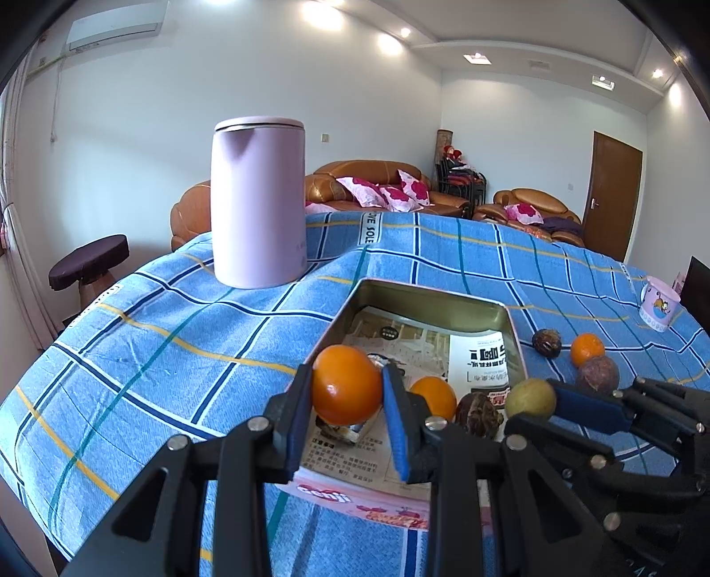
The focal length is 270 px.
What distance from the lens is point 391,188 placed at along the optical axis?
256.3 centimetres

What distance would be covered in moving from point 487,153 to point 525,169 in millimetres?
668

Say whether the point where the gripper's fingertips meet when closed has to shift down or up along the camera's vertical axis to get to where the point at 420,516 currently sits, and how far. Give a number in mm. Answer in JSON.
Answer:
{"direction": "down", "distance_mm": 65}

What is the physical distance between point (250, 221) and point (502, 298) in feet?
1.127

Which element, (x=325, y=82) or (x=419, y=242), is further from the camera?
(x=325, y=82)

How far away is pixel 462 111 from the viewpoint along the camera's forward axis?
3.308 meters

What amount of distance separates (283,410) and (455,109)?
4.958 meters

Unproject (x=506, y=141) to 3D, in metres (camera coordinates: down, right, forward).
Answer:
(-2.480, 2.439, 3.060)

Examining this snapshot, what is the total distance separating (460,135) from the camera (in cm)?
352.3

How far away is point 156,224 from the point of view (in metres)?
1.619

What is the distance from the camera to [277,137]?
257 mm

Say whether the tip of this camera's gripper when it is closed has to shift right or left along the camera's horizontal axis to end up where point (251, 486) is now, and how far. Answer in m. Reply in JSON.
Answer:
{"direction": "left", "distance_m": 0.023}

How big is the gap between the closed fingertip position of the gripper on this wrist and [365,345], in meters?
0.118

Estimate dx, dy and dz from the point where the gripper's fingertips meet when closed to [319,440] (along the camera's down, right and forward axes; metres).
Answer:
(0.054, -0.018, 0.030)

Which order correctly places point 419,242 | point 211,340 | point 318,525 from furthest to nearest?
point 419,242, point 211,340, point 318,525

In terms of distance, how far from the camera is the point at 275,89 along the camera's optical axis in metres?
1.787

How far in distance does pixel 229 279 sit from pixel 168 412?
8.13 inches

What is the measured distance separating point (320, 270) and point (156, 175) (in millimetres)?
1961

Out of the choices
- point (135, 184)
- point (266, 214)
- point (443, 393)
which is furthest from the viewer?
point (135, 184)

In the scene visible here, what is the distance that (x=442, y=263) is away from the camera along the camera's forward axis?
15.38 inches

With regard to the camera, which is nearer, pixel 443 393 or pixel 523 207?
pixel 443 393

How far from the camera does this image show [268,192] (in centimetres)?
28.7

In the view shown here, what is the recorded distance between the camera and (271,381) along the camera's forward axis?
0.203m

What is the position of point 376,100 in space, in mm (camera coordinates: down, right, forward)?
(-2465, 354, 2595)

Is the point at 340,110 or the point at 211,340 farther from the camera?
the point at 340,110

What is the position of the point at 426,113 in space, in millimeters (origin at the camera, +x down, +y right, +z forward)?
(-2933, 1226, 3311)

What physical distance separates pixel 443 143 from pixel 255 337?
183.63 inches
